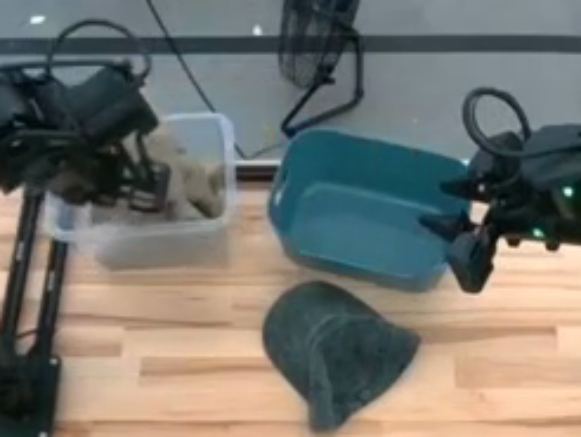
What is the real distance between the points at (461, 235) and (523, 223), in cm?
5.9
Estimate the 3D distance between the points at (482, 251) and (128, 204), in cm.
36.4
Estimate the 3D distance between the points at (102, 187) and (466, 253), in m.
0.39
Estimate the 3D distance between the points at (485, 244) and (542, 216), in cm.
5.7
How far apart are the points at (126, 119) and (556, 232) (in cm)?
40.4
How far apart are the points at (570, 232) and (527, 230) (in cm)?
4.2
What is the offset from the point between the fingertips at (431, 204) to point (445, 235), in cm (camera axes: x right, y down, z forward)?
1.0, 3.5, -3.5
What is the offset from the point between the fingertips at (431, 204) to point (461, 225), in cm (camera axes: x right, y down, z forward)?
2.0, 2.9, -7.7
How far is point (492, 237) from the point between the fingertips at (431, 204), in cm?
10.3
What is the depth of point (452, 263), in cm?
69.7
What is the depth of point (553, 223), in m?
0.69
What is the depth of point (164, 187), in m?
0.78
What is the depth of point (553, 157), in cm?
61.6
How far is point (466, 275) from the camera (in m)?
0.70
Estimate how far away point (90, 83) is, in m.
0.66
